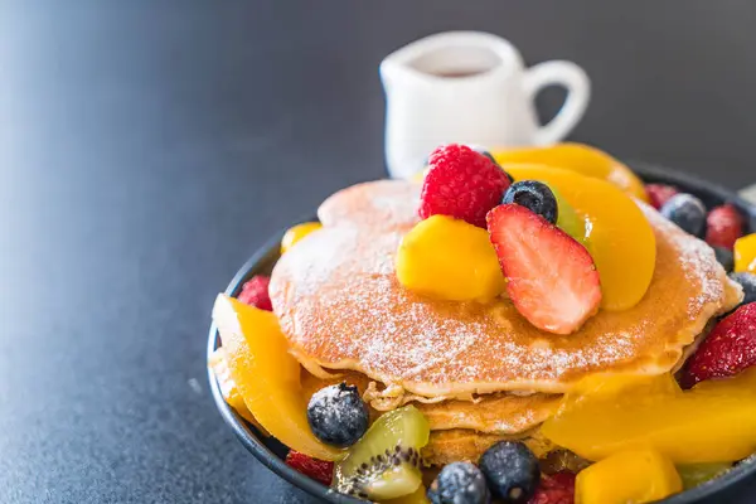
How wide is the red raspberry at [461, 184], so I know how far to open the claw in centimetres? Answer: 2.2
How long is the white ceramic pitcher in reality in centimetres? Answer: 7.0
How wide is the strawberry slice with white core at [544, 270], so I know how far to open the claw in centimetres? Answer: 2.2
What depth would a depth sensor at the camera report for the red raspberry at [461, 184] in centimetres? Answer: 36.6
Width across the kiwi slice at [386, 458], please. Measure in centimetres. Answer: 1.8
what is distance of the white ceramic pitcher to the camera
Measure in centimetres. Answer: 47.6
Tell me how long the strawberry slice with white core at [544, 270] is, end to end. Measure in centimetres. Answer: 3.5
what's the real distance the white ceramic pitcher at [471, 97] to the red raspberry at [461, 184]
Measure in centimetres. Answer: 11.6
